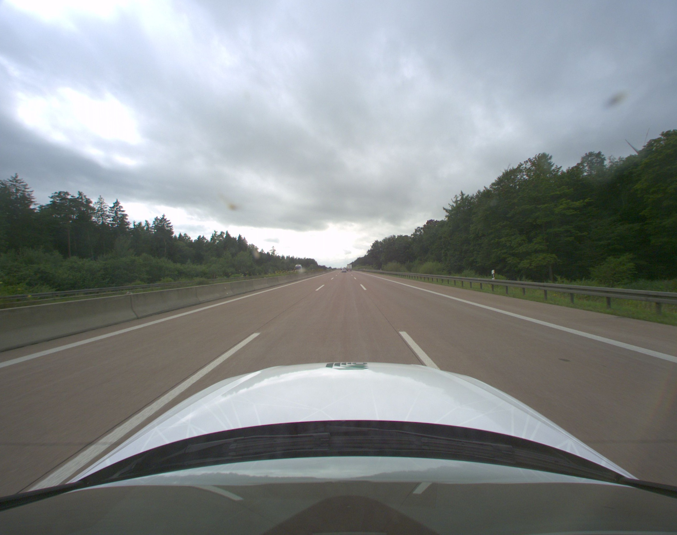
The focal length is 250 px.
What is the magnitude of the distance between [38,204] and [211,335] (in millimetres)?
94233

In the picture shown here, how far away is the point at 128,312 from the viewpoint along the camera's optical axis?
314 inches

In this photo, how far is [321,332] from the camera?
19.4 feet

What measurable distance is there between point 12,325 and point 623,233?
5942 cm

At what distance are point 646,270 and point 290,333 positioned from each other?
55.3 meters

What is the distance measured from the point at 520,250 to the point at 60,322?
48.5 metres

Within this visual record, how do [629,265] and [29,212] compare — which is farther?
[29,212]

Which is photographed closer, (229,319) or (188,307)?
(229,319)

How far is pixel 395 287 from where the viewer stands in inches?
758

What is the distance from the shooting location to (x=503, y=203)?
4419 centimetres

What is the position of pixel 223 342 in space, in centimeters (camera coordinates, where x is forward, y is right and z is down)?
(537, -254, 161)

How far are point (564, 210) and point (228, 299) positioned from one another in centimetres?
4914

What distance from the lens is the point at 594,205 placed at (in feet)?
145

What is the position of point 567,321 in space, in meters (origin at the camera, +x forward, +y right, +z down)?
(6.78, 6.01, 1.46)

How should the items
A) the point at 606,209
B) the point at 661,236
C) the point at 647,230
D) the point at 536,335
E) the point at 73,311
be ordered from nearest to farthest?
1. the point at 536,335
2. the point at 73,311
3. the point at 661,236
4. the point at 647,230
5. the point at 606,209

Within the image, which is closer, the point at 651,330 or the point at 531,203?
the point at 651,330

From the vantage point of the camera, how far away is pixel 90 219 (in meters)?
73.0

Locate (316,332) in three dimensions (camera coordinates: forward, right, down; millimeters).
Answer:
(6029, -635, 1564)

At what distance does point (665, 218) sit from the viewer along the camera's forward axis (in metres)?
34.3

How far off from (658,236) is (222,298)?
54068 millimetres

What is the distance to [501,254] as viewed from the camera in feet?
143

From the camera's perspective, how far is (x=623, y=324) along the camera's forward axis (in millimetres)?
6410

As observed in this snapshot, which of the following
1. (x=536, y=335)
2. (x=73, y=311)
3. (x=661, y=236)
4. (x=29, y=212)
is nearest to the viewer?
(x=536, y=335)
